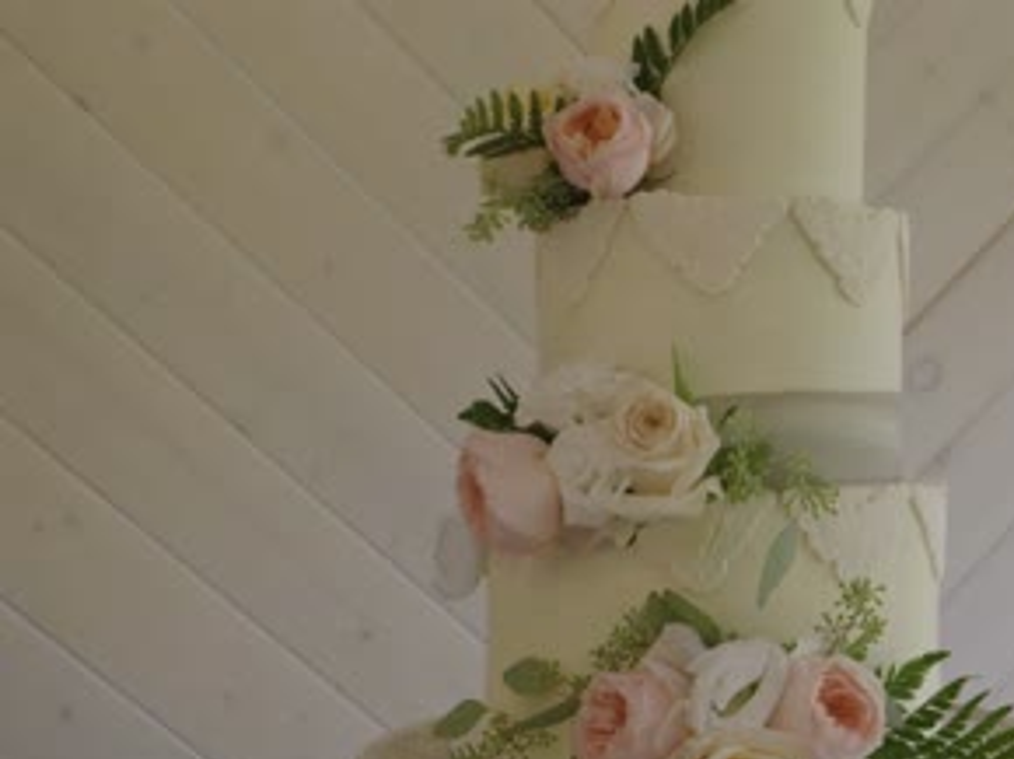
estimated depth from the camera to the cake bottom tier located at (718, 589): 1.31 metres
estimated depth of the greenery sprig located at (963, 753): 1.31 metres
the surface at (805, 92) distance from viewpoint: 1.36 metres
